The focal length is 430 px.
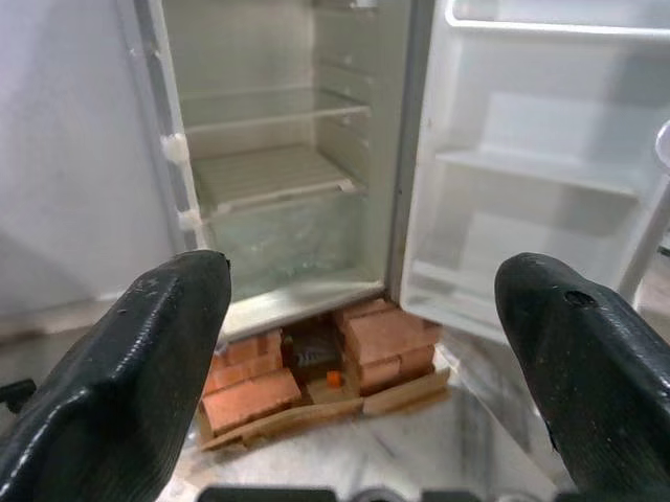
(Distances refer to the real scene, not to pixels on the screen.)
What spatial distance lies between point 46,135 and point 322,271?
2.278 feet

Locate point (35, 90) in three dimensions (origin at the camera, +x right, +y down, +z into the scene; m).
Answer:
(-0.643, -0.339, 0.912)

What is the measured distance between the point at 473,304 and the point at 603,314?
0.828m

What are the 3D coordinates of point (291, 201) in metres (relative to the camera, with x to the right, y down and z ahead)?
(-0.093, -0.098, 0.874)

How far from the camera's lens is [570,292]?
0.076 m

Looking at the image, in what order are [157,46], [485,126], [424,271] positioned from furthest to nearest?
[424,271] > [485,126] > [157,46]

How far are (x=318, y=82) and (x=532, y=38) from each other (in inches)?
21.29

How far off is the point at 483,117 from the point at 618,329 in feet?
2.320

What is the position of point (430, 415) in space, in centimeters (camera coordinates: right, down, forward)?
(22.2, 39.5, 101.0)

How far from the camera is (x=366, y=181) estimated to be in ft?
3.058

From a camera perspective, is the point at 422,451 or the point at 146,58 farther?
the point at 422,451

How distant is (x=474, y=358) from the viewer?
3.813 ft

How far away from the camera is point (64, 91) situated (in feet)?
3.047

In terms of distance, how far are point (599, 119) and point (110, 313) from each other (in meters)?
0.728

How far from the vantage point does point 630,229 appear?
0.645 meters

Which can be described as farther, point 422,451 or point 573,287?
point 422,451

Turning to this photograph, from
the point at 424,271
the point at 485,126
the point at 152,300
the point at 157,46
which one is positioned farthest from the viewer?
the point at 424,271

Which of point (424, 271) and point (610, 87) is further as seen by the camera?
point (424, 271)

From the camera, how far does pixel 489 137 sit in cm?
71.8

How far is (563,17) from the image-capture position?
573mm

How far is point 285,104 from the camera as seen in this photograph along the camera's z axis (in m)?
1.025

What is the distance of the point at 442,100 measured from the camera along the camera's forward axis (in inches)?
27.09

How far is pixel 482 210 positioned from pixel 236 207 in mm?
467
